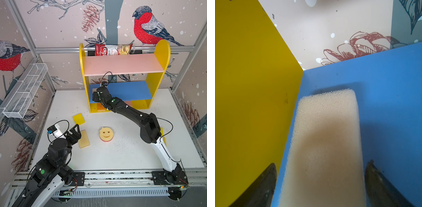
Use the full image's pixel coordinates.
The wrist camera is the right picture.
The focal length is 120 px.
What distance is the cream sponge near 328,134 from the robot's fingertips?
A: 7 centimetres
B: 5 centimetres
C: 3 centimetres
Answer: C
